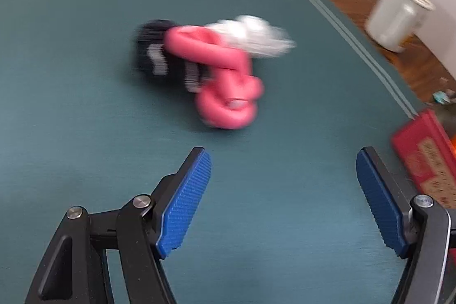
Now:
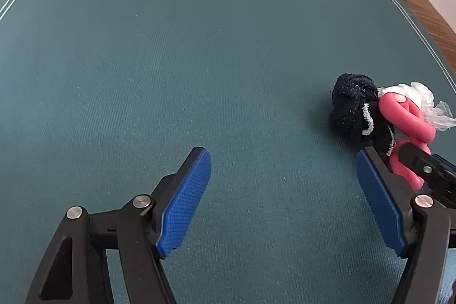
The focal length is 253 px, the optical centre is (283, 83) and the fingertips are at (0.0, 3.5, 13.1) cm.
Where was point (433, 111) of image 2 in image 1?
[261, 39]
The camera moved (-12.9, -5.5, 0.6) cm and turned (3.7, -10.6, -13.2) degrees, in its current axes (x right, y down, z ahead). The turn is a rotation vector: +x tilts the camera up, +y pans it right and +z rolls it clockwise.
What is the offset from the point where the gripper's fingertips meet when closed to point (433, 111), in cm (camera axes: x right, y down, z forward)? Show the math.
In image 1: (261, 39)
Lens distortion: too large to triangulate
Depth by eye: about 23.5 cm
Right of the camera: about 16.1 cm
Down from the camera: about 3.0 cm
From the fingertips = (right, down, depth) - fingertips = (16.1, 3.0, 23.5) - (0.0, 3.5, 13.1) = (16.1, -0.5, 10.4) cm
Between the fingers? no
